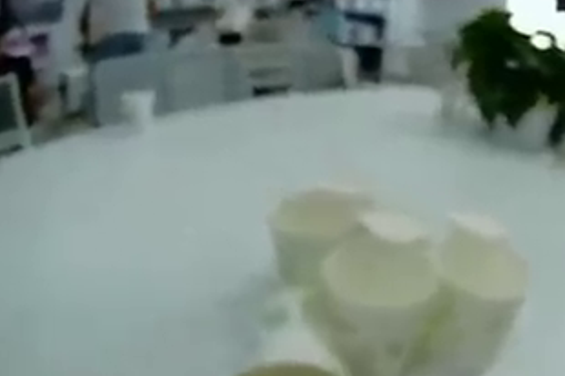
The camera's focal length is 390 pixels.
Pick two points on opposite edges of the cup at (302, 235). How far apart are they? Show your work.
Actual size: about 8.6 cm
Endpoints: (279, 269), (337, 187)
Apparent size = sqrt((337 - 279)^2 + (269 - 187)^2) = 100 px
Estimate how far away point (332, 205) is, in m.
0.31
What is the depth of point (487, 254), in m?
0.27
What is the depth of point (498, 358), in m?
0.28
